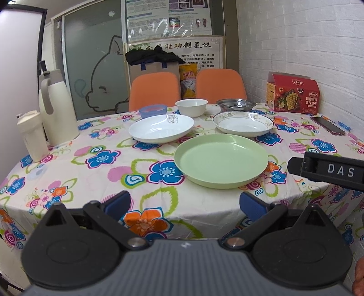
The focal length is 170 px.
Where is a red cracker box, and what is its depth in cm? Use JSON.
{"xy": [293, 94], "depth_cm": 57.6}
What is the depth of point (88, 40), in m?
1.234
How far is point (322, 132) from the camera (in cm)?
43.5
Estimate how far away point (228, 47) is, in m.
1.386
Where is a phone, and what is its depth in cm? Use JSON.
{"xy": [330, 125], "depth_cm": 45.8}
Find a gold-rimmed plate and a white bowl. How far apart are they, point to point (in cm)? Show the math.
Gold-rimmed plate: at (243, 124), depth ~ 50.1 cm
White bowl: at (191, 107), depth ~ 54.7 cm
Gap in the image plane ~ 17.1 cm
Depth gap = 54.7 - 50.1 = 4.6 cm
Distance = sqrt(gap in the image plane**2 + depth gap**2) = sqrt(17.1**2 + 4.6**2) = 17.7 cm
